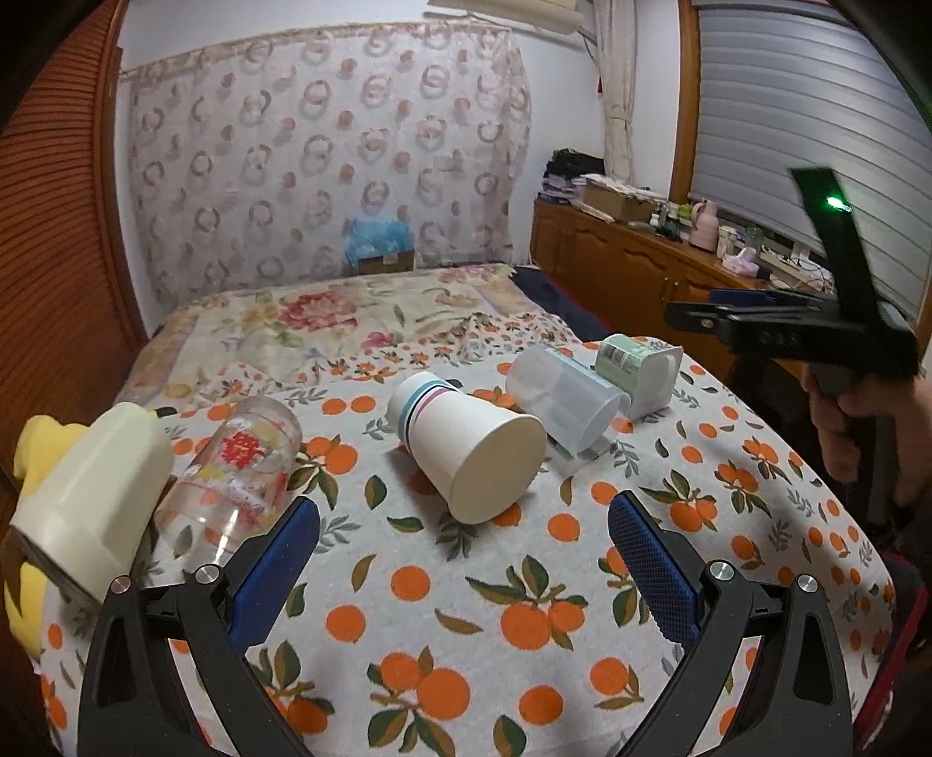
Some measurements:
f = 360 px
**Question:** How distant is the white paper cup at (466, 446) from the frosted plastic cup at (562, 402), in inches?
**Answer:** 3.7 in.

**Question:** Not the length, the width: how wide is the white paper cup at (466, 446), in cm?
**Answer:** 5.7 cm.

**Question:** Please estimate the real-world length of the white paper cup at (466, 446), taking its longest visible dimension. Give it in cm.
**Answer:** 9.9 cm.

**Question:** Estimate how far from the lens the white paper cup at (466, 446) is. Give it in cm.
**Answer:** 17.1 cm.

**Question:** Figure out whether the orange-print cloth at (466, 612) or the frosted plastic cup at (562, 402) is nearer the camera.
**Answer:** The orange-print cloth.

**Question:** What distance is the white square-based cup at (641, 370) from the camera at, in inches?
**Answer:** 10.3 in.

